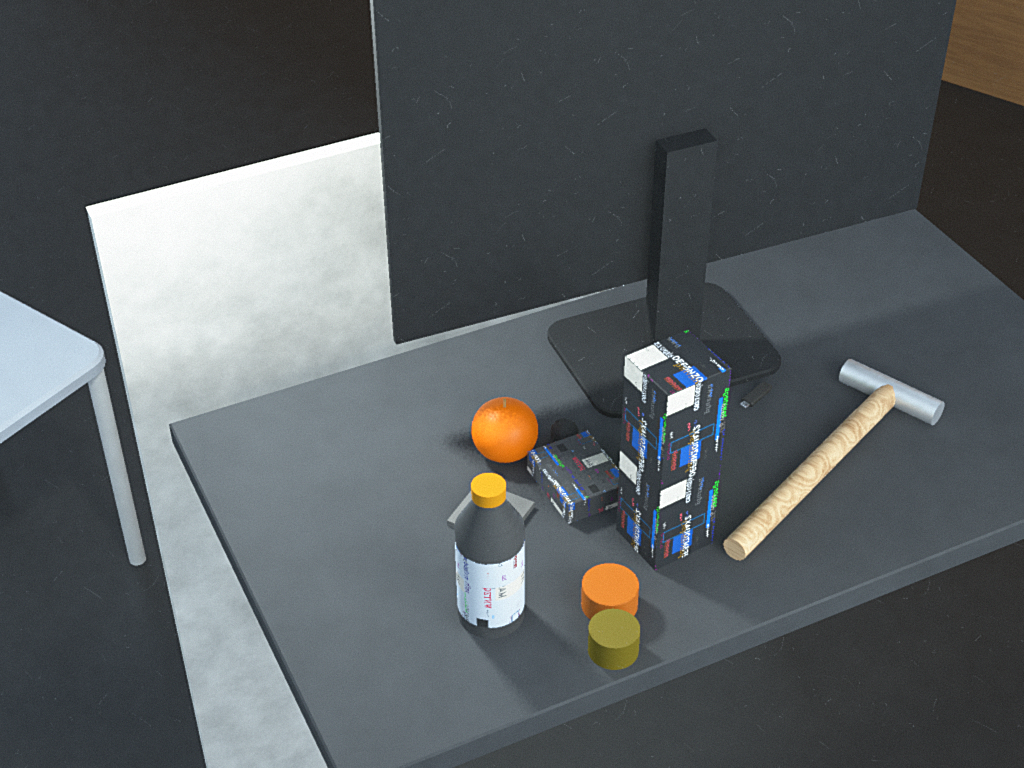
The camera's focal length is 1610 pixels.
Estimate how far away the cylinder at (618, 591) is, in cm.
146.6
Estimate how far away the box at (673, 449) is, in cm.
146.7
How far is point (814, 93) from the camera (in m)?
1.617
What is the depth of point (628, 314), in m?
1.798
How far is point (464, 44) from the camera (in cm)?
142.1
